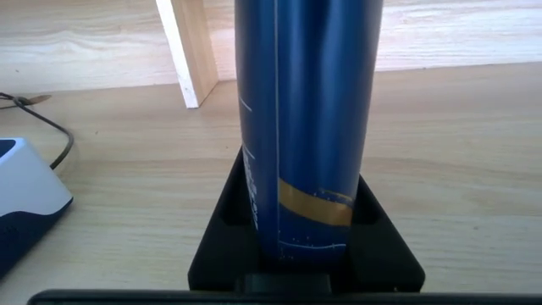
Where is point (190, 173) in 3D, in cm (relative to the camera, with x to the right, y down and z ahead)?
(-7.0, 1.7, 23.8)

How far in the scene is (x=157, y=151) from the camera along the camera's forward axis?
272 mm

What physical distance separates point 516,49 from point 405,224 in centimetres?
31.5

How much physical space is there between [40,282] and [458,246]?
25.3 cm

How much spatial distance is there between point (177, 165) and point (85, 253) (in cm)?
9.5

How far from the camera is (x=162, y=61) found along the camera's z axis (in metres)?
0.422

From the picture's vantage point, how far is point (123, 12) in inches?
15.70

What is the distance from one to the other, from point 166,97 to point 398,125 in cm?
29.7

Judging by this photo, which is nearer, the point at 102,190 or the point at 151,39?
the point at 102,190

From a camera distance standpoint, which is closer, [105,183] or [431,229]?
[431,229]

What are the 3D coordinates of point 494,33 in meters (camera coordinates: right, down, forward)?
(0.268, -0.145, 0.330)

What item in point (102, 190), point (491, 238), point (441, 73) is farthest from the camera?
point (441, 73)

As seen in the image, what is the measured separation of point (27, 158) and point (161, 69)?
273 mm

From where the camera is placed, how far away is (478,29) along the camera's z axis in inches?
13.01

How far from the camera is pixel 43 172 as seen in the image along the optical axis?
7.90 inches

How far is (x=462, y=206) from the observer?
0.175 meters

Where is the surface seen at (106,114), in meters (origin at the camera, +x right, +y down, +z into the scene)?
(-0.218, -0.052, 0.363)

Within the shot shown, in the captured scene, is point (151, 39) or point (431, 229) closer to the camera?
point (431, 229)

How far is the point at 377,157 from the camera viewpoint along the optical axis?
0.223 meters

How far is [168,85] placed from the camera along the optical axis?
0.424 meters

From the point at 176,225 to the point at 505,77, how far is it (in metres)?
0.370

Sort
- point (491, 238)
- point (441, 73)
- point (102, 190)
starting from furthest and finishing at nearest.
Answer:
point (441, 73) > point (102, 190) > point (491, 238)

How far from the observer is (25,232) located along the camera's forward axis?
7.35 inches
